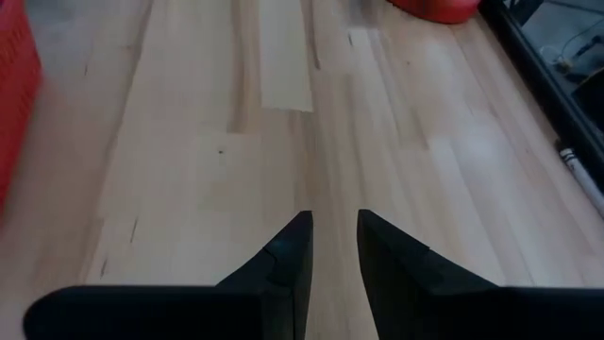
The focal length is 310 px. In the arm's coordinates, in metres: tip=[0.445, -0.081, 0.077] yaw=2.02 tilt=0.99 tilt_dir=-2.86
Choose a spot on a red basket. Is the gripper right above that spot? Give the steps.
Red basket: at (20, 60)
Spot straight below the gripper: (290, 283)
Error right in the image: about -0.169 m
Error up in the image: about 0.105 m
Image right, in the arm's axes = (cos(yaw), sin(yaw)) = (cos(2.02), sin(2.02)) = (-0.434, 0.901)
Image up, in the arm's axes = (-sin(yaw), cos(yaw)) = (-0.901, -0.434)
Move = error right * image right + error up * image up = -0.169 * (-0.434, 0.901) + 0.105 * (-0.901, -0.434) = (-0.021, -0.198) m
Target = tip + move = (0.445, -0.081) + (-0.021, -0.198) = (0.424, -0.279) m
Distance to move = sqrt((-0.021)^2 + (-0.198)^2) = 0.199 m
Lined up (within 0.02 m)? 0.199 >= 0.02, so no
